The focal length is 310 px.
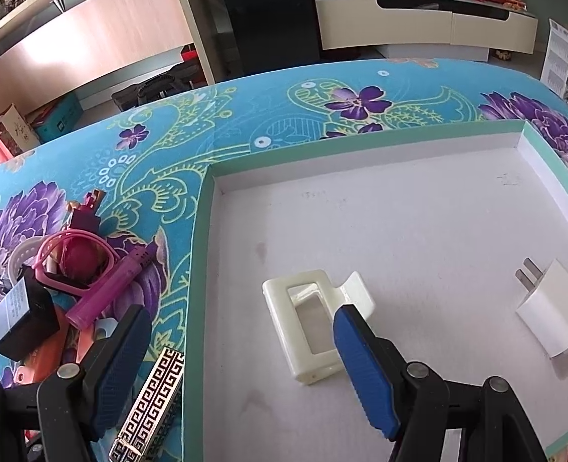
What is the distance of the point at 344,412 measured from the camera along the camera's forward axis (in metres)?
0.14

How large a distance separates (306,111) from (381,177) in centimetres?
11.0

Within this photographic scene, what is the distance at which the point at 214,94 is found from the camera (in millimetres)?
329

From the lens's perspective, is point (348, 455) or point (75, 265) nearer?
point (348, 455)

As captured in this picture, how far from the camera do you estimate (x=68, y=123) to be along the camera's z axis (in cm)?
128.7

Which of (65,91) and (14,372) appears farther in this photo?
(65,91)

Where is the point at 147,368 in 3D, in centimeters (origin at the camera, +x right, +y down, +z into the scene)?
(-8.2, 8.6, 16.3)

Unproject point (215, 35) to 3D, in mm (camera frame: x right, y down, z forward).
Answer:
(-265, -841, 1102)

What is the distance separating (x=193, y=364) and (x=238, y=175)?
0.14 m

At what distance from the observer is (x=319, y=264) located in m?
0.19

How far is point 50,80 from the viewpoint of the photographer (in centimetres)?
107.1

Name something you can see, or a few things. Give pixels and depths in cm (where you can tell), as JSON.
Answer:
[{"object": "teal tray", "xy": [199, 286], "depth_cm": 16.8}, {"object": "gold-patterned lighter", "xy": [149, 411], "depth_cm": 13.3}, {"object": "white plug", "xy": [552, 306]}]

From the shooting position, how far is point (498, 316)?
0.483 ft

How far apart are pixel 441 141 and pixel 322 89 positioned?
0.14 m

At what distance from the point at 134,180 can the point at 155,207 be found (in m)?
0.05

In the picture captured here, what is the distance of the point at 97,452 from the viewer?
12.6 cm

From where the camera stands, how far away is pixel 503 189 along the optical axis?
200mm

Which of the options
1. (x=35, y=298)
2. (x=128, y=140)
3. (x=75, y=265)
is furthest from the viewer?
(x=128, y=140)
